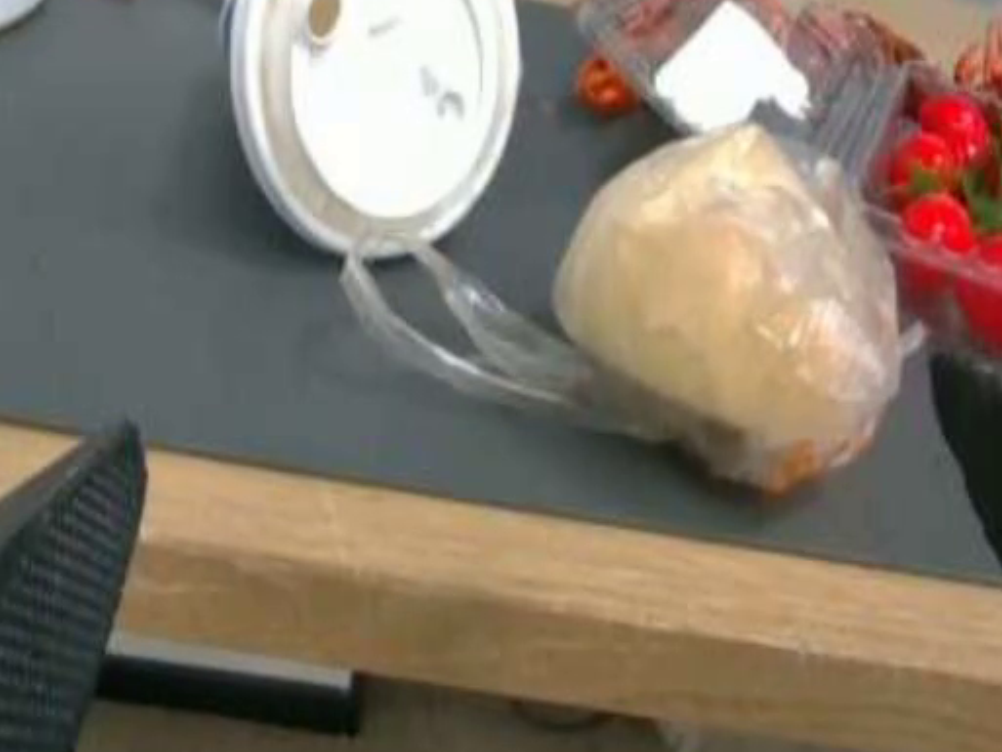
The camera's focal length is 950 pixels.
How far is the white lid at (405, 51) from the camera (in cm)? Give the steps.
Physical span ≈ 8.8 cm
Endpoints: (231, 61), (517, 45)
Span in the image = √((517 − 231)² + (61 − 45)²) = 286 px
Depth = focal length × physical span / span in the image = 950 × 8.8 / 286 = 29.2 cm
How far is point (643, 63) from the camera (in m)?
0.35
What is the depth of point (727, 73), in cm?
39.4
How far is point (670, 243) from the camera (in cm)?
21.8
